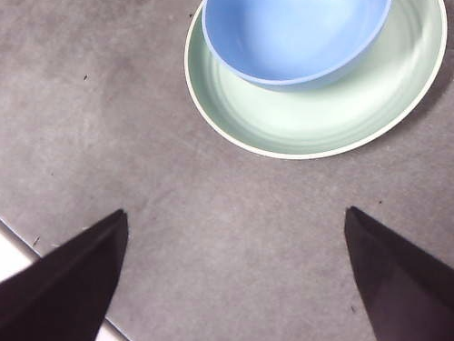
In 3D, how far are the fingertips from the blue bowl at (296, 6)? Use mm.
Roughly 271 mm.
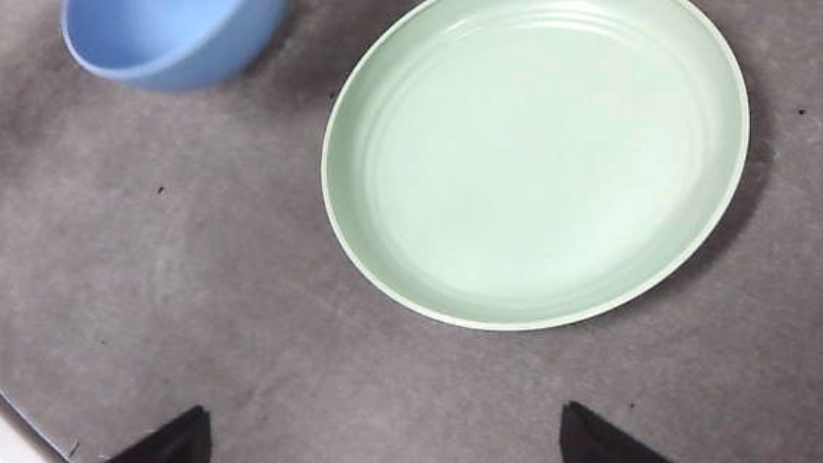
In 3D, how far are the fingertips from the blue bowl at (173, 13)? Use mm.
Roughly 368 mm.
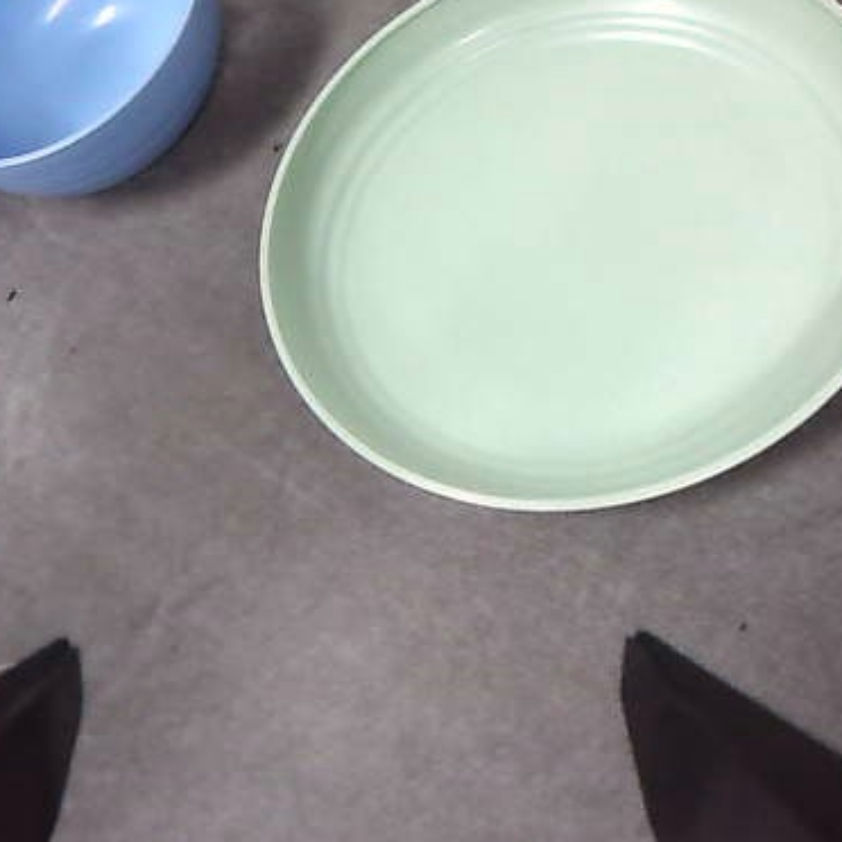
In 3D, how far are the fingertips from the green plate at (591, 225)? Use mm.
Roughly 245 mm.
